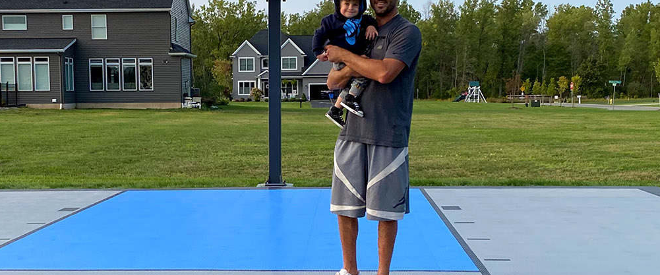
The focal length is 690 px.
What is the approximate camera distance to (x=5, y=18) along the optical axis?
101 feet

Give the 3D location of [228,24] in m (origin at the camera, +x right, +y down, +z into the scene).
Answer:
(-10.49, -11.58, 69.96)

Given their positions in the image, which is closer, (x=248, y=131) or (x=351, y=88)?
(x=351, y=88)

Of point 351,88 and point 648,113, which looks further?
point 648,113

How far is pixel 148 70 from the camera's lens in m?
31.4

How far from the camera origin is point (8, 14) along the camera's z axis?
30614 millimetres

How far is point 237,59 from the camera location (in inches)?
2335

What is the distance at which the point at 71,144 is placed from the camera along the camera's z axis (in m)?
14.4

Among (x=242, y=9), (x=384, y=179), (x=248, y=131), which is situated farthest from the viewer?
(x=242, y=9)

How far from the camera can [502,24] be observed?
78099mm

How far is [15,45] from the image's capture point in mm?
29358

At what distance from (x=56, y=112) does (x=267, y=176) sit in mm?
19870

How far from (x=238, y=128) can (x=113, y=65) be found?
13668 mm

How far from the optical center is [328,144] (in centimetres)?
1550

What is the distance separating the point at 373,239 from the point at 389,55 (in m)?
1.95

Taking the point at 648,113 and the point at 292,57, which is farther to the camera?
the point at 292,57

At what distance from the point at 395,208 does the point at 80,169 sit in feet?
28.3

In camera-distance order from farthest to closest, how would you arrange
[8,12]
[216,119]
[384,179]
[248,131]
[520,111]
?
[520,111], [8,12], [216,119], [248,131], [384,179]

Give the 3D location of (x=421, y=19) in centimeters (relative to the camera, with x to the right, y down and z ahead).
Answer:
(994, -1304, 7698)

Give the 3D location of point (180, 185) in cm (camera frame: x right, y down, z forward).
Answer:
(-176, 56, 802)

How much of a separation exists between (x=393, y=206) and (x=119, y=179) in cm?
666

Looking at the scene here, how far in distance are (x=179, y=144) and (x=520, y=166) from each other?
716cm

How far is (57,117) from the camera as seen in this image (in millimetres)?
23704
